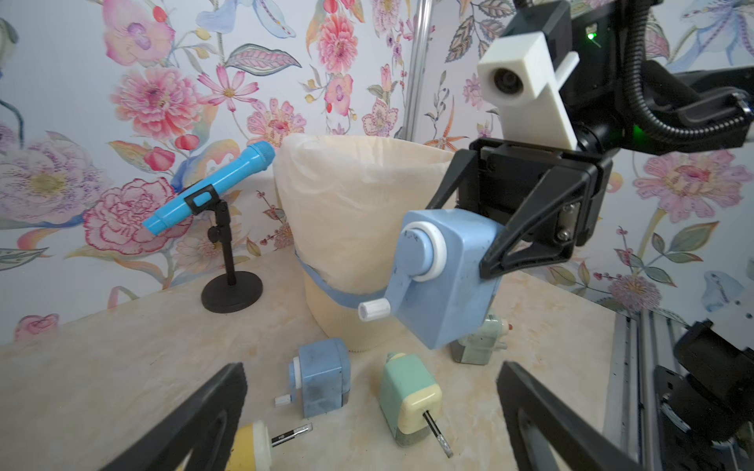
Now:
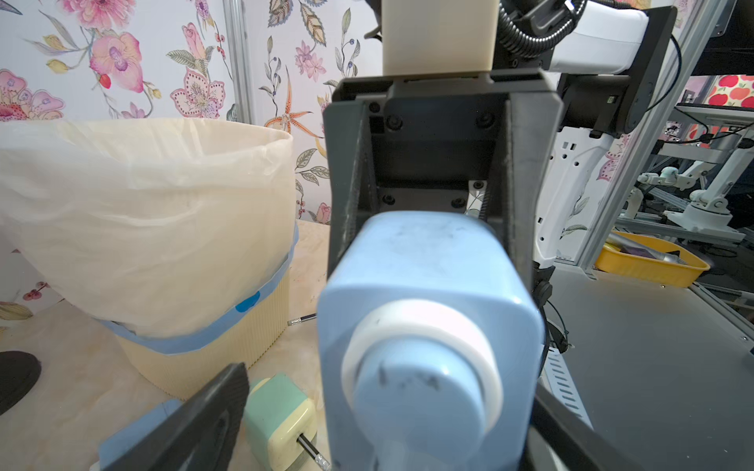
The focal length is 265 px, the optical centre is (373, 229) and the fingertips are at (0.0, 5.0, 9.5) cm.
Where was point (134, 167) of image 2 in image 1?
[368, 168]
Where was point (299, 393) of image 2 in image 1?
[429, 376]
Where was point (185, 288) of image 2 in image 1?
[365, 259]
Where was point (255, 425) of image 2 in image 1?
[392, 383]
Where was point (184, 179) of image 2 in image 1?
[393, 181]
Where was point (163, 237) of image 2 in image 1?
[366, 219]
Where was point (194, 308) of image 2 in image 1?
[366, 276]
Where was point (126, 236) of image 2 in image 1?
[347, 213]
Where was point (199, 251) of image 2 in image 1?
[382, 234]
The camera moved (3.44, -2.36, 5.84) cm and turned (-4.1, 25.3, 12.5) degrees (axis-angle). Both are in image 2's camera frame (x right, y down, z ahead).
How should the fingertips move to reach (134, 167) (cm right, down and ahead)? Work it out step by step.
Same point in image 1: (368, 168)
Lens distortion: small
Corrected for the turn = (368, 168) rotated by (4.1, -25.3, -12.5) degrees = (223, 155)
Disparity in x = 223 - 134 = 89 px
Pixels from centre = 223 - 373 = -150 px
Depth = (focal length * move right - pixels from centre * move ahead) / disparity = (265 * 3.44 - (-150) * 5.84) / 89 = (911.6 - (-876)) / 89 = 1787.6 / 89 = 20.1 cm
Right of the camera ~ -18.2 cm
Down from the camera ~ -4.4 cm
Offset = (right, down, depth) - fingertips = (-18.2, -4.4, 20.1) - (0.0, 5.0, 9.5) = (-18.2, -9.4, 10.6) cm
Between the fingers? no
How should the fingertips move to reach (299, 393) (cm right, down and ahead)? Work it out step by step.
Same point in image 1: (429, 376)
Lens distortion: small
Corrected for the turn = (429, 376) rotated by (4.1, -25.3, -12.5) degrees = (338, 348)
Disparity in y = 348 - 393 = -45 px
Pixels from centre = 348 - 229 = 119 px
Depth = (focal length * move down - pixels from centre * move ahead) / disparity = (265 * (-2.36) - 119 * 5.84) / (-45) = (-625.4 - 694.96) / (-45) = -1320.36 / (-45) = 29.3 cm
Right of the camera ~ -8.2 cm
Down from the camera ~ 17.1 cm
Offset = (right, down, depth) - fingertips = (-8.2, 17.1, 29.3) - (0.0, 5.0, 9.5) = (-8.2, 12.1, 19.8) cm
Between the fingers? no
